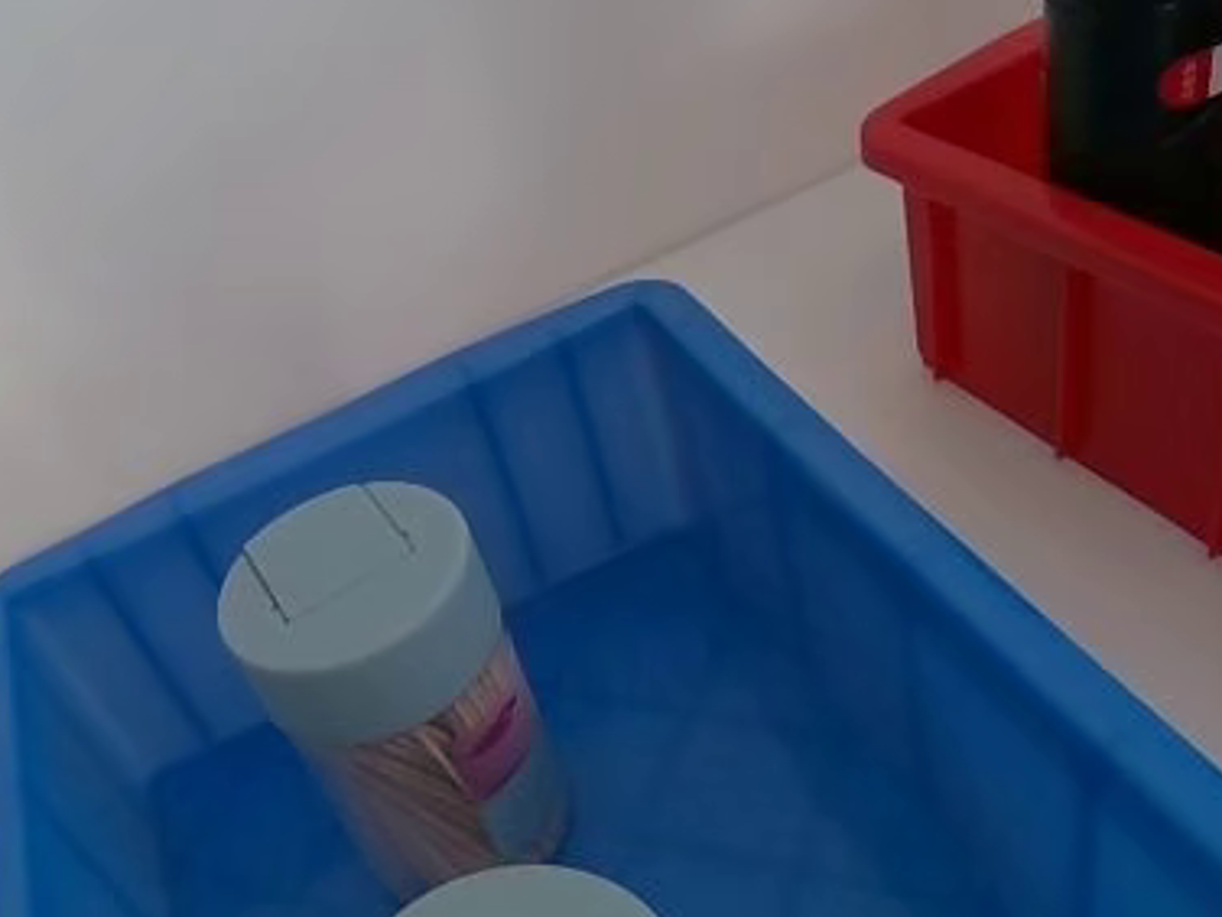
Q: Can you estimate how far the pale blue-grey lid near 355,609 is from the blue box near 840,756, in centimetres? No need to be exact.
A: 12 cm
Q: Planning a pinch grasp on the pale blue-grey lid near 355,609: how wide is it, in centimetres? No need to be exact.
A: 4 cm
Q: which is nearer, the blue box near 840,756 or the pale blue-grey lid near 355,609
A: The pale blue-grey lid
